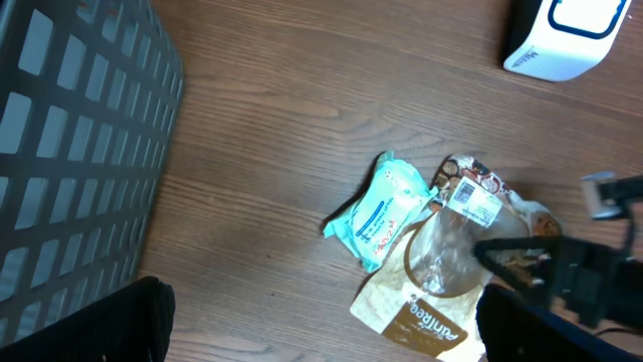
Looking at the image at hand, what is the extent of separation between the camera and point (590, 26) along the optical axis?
339mm

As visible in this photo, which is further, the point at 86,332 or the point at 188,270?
the point at 188,270

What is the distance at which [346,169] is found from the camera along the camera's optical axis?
38.6cm

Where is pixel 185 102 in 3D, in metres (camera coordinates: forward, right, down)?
(0.376, -0.160, -0.093)

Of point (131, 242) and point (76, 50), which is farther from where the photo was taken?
point (131, 242)

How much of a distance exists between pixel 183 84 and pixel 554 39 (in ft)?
1.332

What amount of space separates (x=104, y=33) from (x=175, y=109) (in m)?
0.168

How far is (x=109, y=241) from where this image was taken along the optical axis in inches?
10.58

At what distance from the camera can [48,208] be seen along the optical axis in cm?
17.9

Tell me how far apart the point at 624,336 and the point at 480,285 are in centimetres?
21.3

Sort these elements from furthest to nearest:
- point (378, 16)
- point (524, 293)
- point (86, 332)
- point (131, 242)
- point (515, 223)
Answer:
point (378, 16)
point (515, 223)
point (131, 242)
point (524, 293)
point (86, 332)

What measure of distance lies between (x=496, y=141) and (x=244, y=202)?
0.314m

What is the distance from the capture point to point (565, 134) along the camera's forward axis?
40.6cm

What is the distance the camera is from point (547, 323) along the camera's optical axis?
0.069 metres

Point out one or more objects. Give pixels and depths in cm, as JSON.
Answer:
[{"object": "dark basket", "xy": [69, 131], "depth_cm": 18.1}]

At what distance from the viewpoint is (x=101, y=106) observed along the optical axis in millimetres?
207

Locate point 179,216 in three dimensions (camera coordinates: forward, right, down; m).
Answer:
(0.372, -0.165, 0.039)

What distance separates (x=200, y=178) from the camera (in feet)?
1.229
